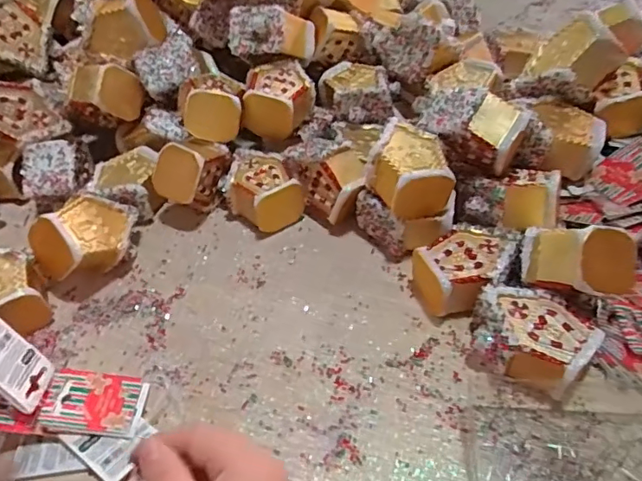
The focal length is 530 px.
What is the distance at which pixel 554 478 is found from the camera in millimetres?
335

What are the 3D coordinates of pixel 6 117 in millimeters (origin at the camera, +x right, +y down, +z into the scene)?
(-297, -116, 498)

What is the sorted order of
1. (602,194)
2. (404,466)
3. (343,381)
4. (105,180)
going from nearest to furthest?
1. (404,466)
2. (343,381)
3. (602,194)
4. (105,180)

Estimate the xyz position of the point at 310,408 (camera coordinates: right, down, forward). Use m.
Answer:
(-0.008, 0.121, 0.380)

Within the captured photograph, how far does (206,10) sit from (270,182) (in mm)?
219

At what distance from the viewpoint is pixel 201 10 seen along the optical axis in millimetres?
560

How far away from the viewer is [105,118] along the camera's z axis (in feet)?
1.782

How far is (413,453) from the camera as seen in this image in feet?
1.163

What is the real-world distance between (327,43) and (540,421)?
0.406 m

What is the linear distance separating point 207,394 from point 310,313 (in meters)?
0.102

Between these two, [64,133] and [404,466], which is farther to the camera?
[64,133]

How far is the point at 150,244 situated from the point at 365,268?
204 mm

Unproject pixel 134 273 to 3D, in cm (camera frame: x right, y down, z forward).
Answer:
(-16.7, 3.0, 47.2)

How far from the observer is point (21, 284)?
41.9 cm

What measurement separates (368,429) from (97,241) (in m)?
0.267

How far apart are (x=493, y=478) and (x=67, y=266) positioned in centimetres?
35.5

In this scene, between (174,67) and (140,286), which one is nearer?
(140,286)

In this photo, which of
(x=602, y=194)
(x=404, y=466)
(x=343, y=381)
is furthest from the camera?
(x=602, y=194)

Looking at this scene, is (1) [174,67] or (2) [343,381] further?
(1) [174,67]

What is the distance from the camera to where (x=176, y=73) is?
1.720ft

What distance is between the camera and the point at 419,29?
50.3 centimetres

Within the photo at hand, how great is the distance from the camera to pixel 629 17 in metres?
0.615

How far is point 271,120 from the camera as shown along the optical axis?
50.5 centimetres
